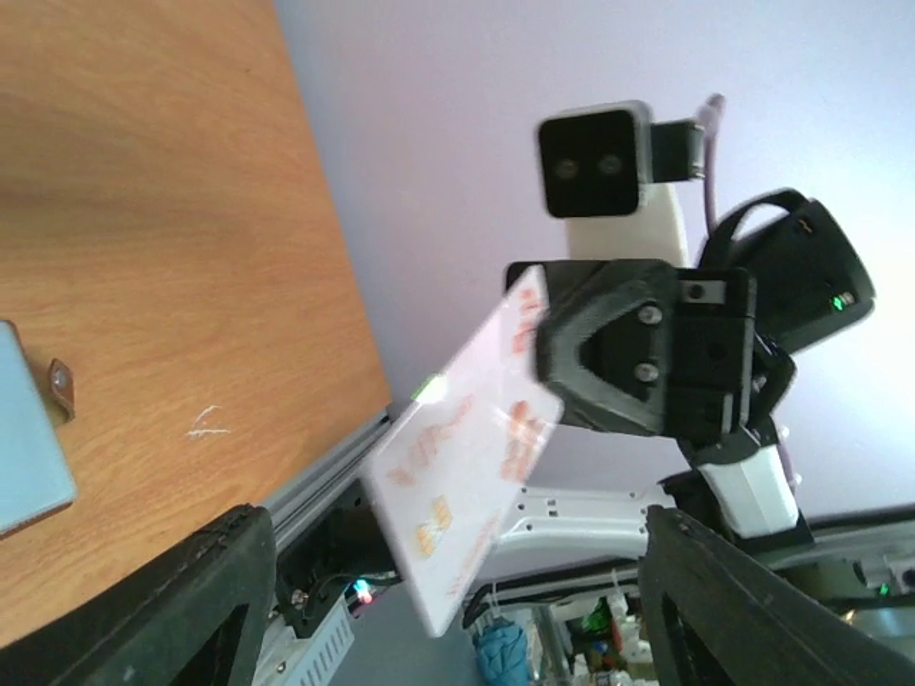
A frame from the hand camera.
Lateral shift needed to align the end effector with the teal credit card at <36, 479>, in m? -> 0.202 m to the left, roughly.
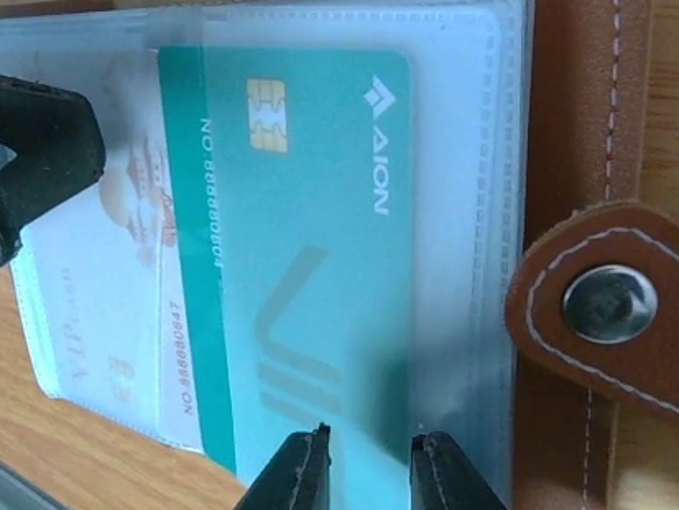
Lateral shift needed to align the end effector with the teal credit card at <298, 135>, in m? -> 0.011 m to the left, roughly.
